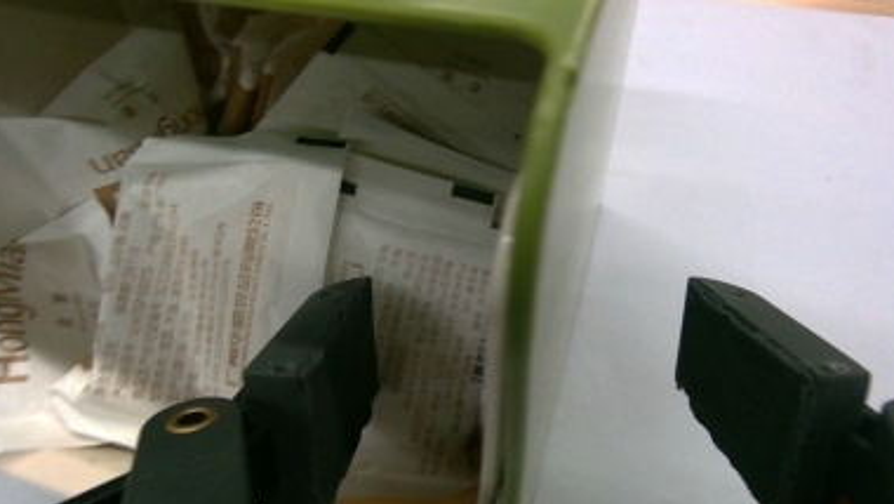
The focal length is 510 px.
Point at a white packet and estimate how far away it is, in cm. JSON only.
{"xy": [415, 239], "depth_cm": 10.6}
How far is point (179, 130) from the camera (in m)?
0.14
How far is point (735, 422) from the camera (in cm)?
7.8
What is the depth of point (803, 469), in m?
0.07
